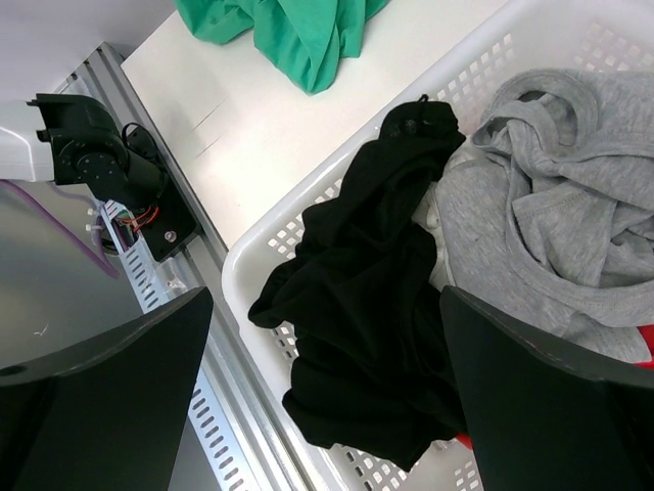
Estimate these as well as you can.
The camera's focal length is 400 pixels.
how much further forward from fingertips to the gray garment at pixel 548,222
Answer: Roughly 2.9 inches
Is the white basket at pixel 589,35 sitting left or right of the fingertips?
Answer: Right
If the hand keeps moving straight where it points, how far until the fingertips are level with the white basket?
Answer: Roughly 8.2 inches
